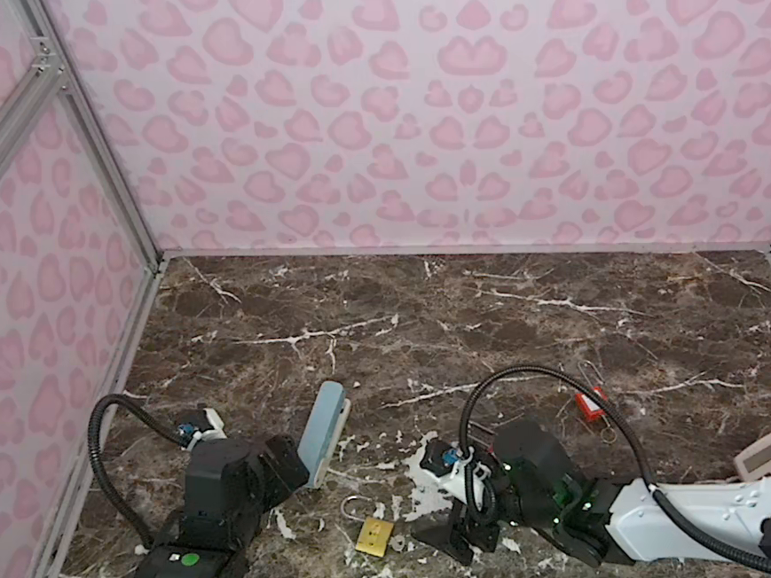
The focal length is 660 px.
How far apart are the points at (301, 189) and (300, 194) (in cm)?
1.1
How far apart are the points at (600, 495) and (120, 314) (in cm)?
90.6
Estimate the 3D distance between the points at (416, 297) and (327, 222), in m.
0.223
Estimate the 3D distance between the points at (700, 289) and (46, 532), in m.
1.105
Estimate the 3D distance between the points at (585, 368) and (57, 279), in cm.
82.0
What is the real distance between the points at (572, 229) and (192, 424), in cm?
77.4
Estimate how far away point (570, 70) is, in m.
1.000
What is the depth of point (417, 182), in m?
1.151
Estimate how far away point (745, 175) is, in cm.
114.7
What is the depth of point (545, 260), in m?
1.220
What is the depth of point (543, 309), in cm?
114.3
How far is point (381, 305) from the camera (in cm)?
115.5
